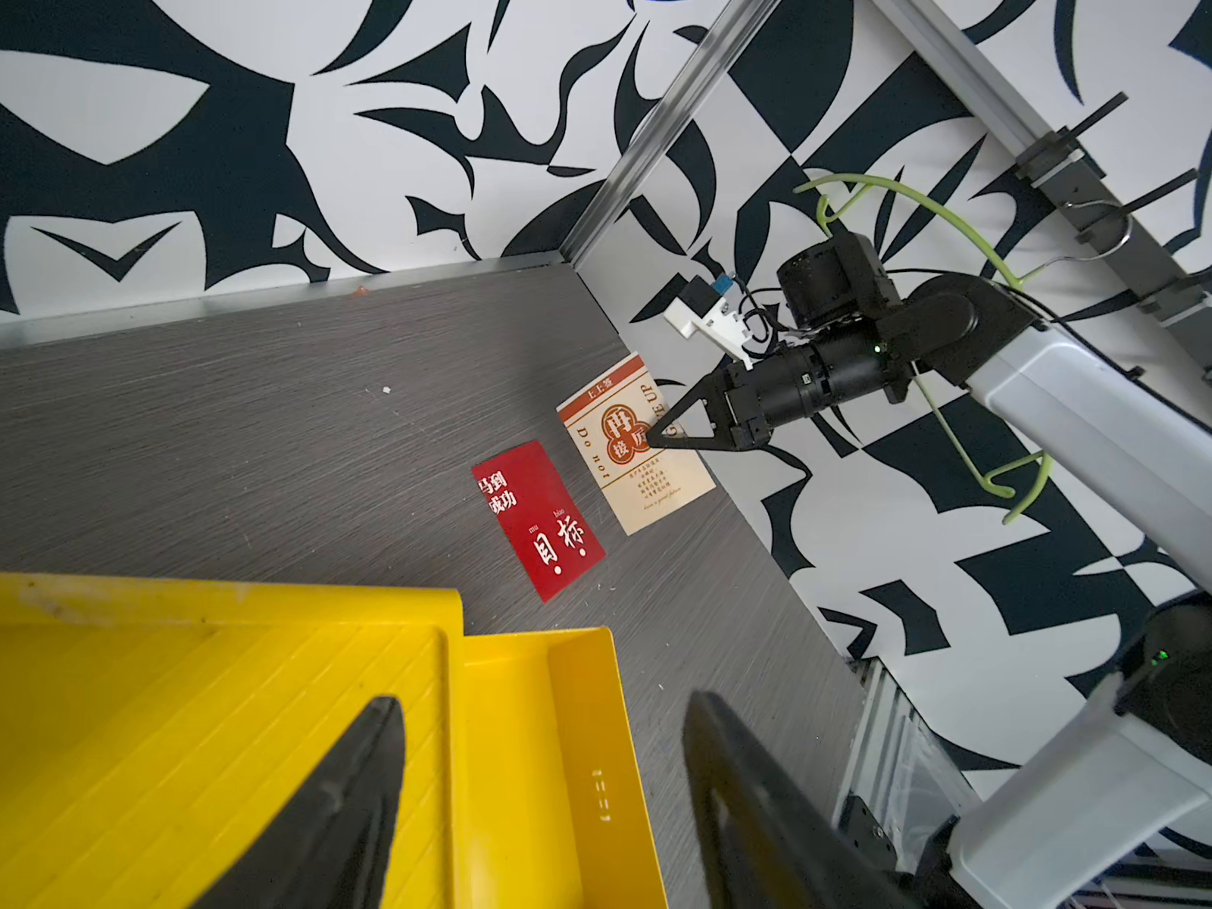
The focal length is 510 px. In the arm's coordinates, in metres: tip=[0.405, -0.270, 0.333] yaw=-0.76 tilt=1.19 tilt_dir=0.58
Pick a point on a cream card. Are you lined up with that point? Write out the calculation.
Cream card: pixel (641, 466)
Spot straight below the gripper: (277, 816)
Gap right in the image ≈ 0.234 m
Gap up in the image ≈ 0.258 m
Image right, in the arm's axes = (cos(yaw), sin(yaw)) = (cos(-0.76), sin(-0.76)) = (0.725, -0.689)
Image up, in the arm's axes = (-sin(yaw), cos(yaw)) = (0.689, 0.725)
Move = gap right × image right + gap up × image up = 0.234 × (0.725, -0.689) + 0.258 × (0.689, 0.725) = (0.347, 0.026) m
Goal = tip + move = (0.405, -0.270) + (0.347, 0.026) = (0.752, -0.244) m
Distance to move = √(0.347² + 0.026²) = 0.348 m
Lined up (within 0.02 m)? 0.348 ≥ 0.02, so no
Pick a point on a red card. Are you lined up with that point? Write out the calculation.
Red card: pixel (538, 520)
Spot straight below the gripper: (277, 816)
Gap right in the image ≈ 0.182 m
Gap up in the image ≈ 0.241 m
Image right, in the arm's axes = (cos(yaw), sin(yaw)) = (cos(-0.76), sin(-0.76)) = (0.725, -0.689)
Image up, in the arm's axes = (-sin(yaw), cos(yaw)) = (0.689, 0.725)
Move = gap right × image right + gap up × image up = 0.182 × (0.725, -0.689) + 0.241 × (0.689, 0.725) = (0.298, 0.049) m
Goal = tip + move = (0.405, -0.270) + (0.298, 0.049) = (0.703, -0.221) m
Distance to move = √(0.298² + 0.049²) = 0.302 m
Lined up (within 0.02 m)? 0.302 ≥ 0.02, so no
